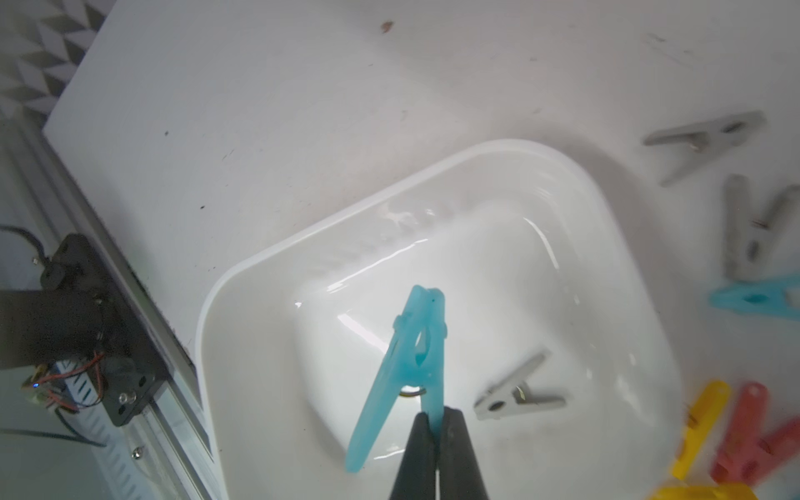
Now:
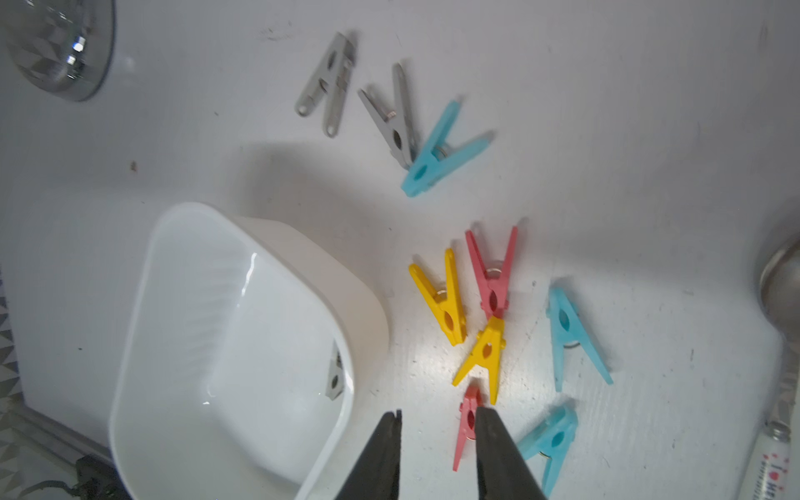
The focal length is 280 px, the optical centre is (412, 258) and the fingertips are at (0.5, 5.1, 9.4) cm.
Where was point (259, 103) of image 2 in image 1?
[596, 92]
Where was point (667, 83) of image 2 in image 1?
out of view
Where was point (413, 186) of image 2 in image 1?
[735, 303]
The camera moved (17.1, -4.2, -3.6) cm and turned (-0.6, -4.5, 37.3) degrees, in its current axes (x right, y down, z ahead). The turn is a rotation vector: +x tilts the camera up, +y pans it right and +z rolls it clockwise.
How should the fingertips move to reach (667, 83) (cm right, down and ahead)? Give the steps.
Match in image 1: out of view, so can't triangulate
Depth ~ 13.5 cm
Right of the camera ~ 12.3 cm
Down from the camera ~ -7.9 cm
From the fingertips = (right, down, depth) - fingertips = (12.3, -7.9, 13.5) - (0.5, 5.1, 9.4) = (11.8, -13.0, 4.1) cm
If I closed now, would that point be between the fingertips? no
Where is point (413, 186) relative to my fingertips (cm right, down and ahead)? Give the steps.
Match in image 1: (735, 303)
Lens distortion: small
With the camera's turn undone = (735, 303) rotated by (0.6, 4.5, -37.3) degrees = (746, 71)
Parallax in x = 746 - 413 = 333 px
Pixels from centre = 746 - 412 = 334 px
Depth = (focal length * move right - pixels from centre * move ahead) / parallax = (280 * 17.1 - 334 * (-3.6)) / 333 = (4788 - (-1202.4)) / 333 = 5990.4 / 333 = 18.0 cm
Right of the camera ~ 0.1 cm
Down from the camera ~ -4.3 cm
From the fingertips = (right, down, depth) - fingertips = (0.1, -4.3, 18.0) - (0.5, 5.1, 9.4) = (-0.4, -9.4, 8.6) cm
If I closed now, would that point be between the fingertips? no
